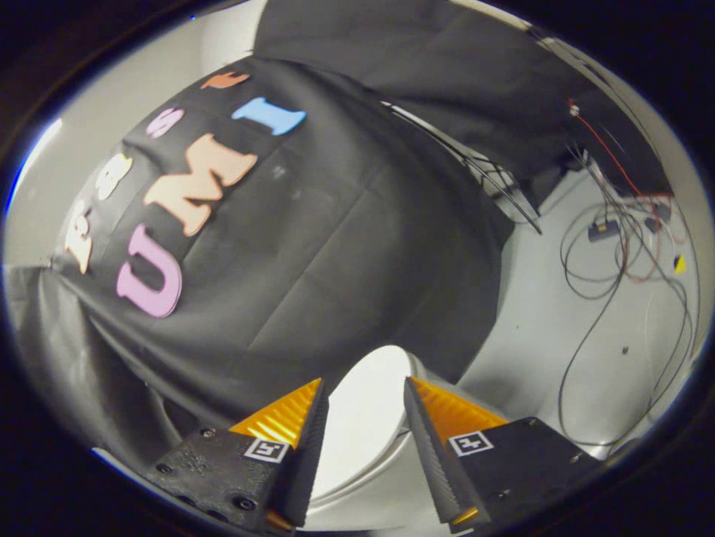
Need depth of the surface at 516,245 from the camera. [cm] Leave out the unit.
83
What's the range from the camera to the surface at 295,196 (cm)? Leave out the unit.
68
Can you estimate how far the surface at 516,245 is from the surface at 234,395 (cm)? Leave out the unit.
127
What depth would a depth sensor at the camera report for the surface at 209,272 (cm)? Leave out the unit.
65
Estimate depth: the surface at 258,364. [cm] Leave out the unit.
66
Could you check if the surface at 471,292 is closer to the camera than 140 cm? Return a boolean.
true
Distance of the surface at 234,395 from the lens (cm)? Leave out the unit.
64
